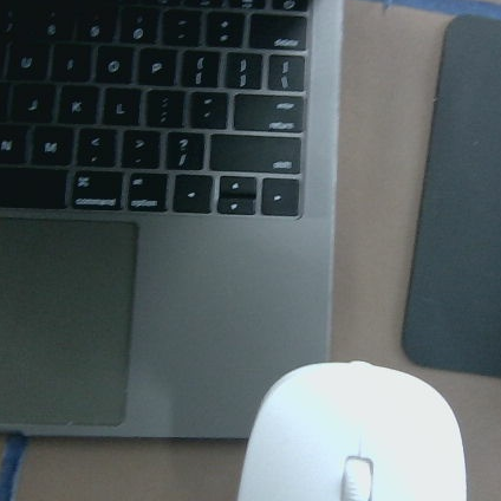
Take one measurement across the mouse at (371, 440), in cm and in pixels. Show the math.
Real size ≈ 5.3 cm
Endpoints: (248, 440), (461, 440)
Size in pixels = 461 − 248 = 213 px
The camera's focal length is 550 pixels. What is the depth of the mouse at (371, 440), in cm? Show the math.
Depth = focal length × real size / size in pixels = 550 × 5.3 / 213 = 13.7 cm
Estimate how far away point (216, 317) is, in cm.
23.8
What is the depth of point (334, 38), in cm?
25.2
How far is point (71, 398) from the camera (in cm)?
23.5
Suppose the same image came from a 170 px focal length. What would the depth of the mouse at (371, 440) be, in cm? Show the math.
Depth = focal length × real size / size in pixels = 170 × 5.3 / 213 = 4.2 cm
